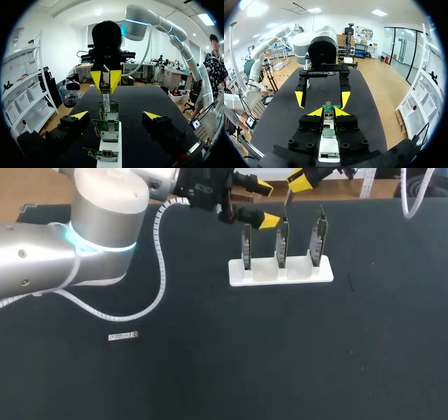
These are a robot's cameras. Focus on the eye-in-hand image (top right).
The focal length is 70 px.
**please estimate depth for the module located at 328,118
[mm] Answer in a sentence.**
The module located at 328,118 is at a depth of 153 millimetres.

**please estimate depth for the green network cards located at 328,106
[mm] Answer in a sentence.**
The green network cards located at 328,106 is at a depth of 212 millimetres.

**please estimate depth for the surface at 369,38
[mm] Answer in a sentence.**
The surface at 369,38 is at a depth of 3331 millimetres.

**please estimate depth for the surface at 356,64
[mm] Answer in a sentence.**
The surface at 356,64 is at a depth of 2380 millimetres.

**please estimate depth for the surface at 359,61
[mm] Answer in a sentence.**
The surface at 359,61 is at a depth of 3085 millimetres.

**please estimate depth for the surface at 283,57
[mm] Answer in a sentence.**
The surface at 283,57 is at a depth of 4012 millimetres.

